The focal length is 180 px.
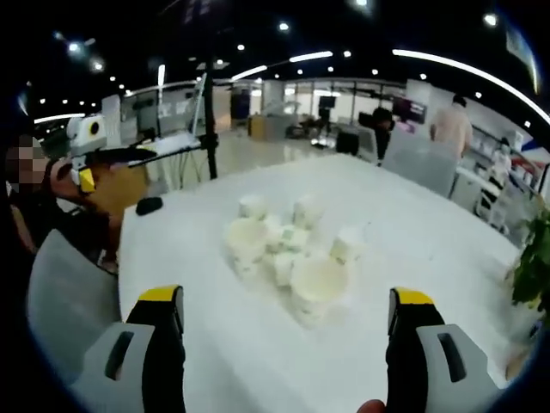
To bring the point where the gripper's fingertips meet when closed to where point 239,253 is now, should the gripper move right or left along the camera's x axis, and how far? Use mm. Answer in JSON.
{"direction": "left", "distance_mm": 78}

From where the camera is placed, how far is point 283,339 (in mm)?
204

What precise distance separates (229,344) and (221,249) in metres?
0.20

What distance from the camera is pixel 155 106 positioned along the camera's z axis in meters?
4.01

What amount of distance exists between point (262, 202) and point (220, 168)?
3.05 m

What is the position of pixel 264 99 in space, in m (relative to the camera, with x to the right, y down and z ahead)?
(-0.660, -3.630, 5.233)

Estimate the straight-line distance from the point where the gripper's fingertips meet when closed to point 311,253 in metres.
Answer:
0.15

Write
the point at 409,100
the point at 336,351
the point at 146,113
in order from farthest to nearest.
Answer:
the point at 146,113, the point at 409,100, the point at 336,351

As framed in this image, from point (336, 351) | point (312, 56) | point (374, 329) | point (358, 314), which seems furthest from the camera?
point (312, 56)

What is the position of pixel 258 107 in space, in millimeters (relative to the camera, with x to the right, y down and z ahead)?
(-855, -3333, 5316)

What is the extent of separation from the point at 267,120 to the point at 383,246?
5.16 metres

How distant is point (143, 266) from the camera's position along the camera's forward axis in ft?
0.91

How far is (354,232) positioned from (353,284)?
0.10m

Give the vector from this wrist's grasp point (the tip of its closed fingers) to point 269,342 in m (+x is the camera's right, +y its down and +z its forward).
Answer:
(-0.031, 0.124, 0.071)

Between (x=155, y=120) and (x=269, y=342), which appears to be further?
(x=155, y=120)

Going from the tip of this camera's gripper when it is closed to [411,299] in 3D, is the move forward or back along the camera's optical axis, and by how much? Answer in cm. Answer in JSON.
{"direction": "back", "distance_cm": 5.2}

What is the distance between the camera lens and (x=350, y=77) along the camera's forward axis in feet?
14.50

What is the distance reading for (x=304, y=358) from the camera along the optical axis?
0.586 ft

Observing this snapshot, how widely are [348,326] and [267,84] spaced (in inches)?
255.21

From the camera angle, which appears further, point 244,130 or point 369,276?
point 244,130

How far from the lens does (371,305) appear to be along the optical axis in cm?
24.7

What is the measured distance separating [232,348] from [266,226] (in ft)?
0.65

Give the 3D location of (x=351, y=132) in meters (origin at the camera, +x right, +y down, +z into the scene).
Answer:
(1.590, -1.835, 3.867)

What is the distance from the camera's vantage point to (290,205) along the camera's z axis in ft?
1.69

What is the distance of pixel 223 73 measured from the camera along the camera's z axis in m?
4.50

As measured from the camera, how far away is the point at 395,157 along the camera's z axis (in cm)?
87.0
